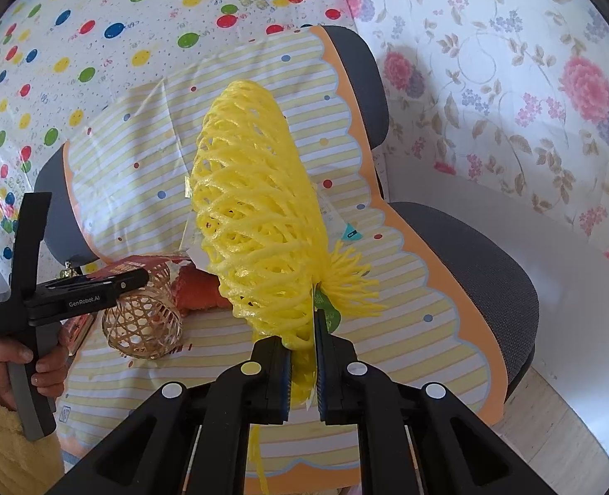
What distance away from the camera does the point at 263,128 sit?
11.2 centimetres

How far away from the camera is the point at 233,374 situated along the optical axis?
0.073m

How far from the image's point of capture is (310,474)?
0.137 m

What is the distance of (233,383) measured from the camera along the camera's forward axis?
0.225ft

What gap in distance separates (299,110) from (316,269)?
13.61 inches

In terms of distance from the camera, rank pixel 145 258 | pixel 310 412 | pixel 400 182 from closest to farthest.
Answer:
pixel 310 412, pixel 145 258, pixel 400 182

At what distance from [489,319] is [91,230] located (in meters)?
0.639

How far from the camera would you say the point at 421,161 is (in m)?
0.639

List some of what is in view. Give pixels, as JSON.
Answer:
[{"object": "small woven basket", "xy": [143, 325]}, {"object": "yellow foam fruit net", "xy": [258, 221]}]

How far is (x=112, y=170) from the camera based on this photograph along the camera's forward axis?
345 millimetres

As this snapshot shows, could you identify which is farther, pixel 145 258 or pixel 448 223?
pixel 448 223

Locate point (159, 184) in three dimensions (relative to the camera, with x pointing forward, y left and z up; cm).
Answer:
(36.6, 23.8, 10.6)

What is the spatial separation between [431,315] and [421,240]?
120 mm

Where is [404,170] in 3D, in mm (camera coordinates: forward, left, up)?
(729, -310, 239)

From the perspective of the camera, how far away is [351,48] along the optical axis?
340 mm

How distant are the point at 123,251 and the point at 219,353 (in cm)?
35.0

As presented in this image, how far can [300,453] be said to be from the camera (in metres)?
0.147

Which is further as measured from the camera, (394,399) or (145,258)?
(145,258)
